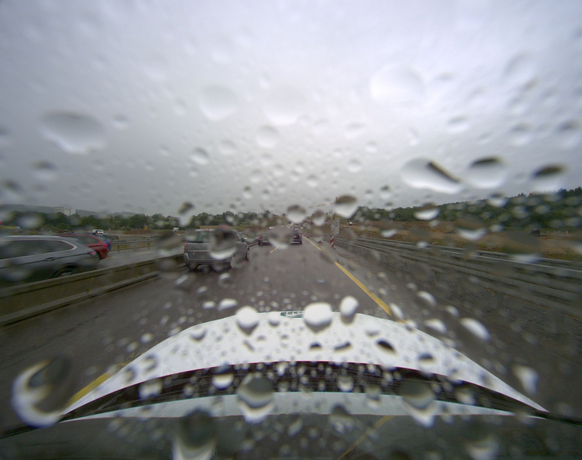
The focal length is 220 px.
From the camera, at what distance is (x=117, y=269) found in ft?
19.1

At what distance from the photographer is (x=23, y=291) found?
380 centimetres

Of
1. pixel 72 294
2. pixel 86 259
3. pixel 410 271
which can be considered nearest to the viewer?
pixel 72 294

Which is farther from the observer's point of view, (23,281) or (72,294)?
(72,294)

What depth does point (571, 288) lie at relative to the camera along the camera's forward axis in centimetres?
300

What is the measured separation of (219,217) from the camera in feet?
25.0

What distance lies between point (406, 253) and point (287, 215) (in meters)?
17.2

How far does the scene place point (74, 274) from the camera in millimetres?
5451

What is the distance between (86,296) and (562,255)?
16.8 meters

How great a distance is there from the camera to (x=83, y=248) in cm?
505

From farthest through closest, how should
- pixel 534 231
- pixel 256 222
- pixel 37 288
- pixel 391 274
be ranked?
pixel 534 231, pixel 256 222, pixel 391 274, pixel 37 288

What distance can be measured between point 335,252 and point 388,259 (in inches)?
256

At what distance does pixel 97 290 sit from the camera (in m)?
5.20

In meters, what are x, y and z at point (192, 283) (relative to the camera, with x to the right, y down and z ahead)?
(-3.38, 1.79, 7.20)

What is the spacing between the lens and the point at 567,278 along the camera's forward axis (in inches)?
122

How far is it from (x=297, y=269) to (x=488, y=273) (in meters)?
5.52

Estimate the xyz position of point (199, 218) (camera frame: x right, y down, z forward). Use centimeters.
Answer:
(-334, -35, 761)

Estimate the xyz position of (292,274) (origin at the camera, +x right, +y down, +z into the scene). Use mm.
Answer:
(-76, 1552, 7533)

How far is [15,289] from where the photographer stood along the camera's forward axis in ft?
12.3

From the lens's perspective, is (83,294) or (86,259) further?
(86,259)

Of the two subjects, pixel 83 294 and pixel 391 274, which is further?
pixel 391 274

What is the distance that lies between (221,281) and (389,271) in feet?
19.6

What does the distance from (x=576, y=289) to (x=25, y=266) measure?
370 inches
